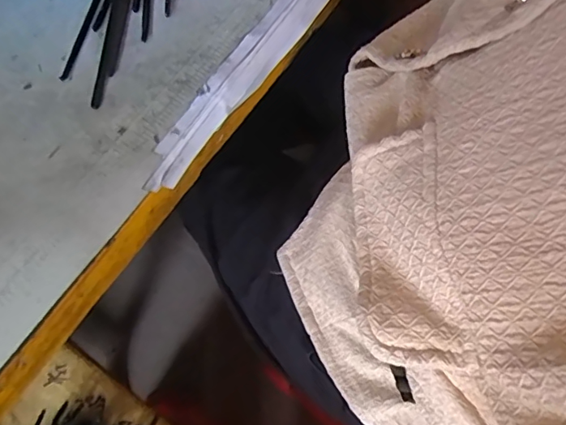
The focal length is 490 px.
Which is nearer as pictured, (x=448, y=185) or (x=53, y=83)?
(x=448, y=185)

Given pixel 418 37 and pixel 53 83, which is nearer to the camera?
pixel 418 37

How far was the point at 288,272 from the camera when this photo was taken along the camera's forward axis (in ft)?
1.23

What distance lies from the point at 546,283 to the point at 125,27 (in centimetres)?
29.1

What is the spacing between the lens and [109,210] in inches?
10.85

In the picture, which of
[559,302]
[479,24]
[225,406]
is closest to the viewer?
[559,302]

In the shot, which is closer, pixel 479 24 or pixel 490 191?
pixel 490 191

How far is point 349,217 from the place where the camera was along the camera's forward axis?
0.34 m

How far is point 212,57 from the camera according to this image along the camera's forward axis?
0.31m

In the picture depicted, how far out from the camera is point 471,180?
18.0 cm

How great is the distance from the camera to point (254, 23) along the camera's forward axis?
321 mm

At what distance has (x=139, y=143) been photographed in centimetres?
28.9

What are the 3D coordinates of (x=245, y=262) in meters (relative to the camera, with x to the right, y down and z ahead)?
(-0.033, 0.043, 0.433)

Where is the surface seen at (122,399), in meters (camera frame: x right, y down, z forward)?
(-0.144, 0.166, 0.447)

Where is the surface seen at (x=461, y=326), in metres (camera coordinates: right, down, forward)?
(0.065, 0.041, 0.182)

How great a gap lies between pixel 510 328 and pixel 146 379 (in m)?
0.90

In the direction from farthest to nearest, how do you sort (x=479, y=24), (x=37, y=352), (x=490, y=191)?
(x=37, y=352), (x=479, y=24), (x=490, y=191)

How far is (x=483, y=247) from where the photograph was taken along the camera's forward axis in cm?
17.0

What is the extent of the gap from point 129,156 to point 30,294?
9.1 cm

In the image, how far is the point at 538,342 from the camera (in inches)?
5.90

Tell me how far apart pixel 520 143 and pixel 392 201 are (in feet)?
0.20

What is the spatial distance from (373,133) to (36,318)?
19.7 cm

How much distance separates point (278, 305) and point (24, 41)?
0.27 meters
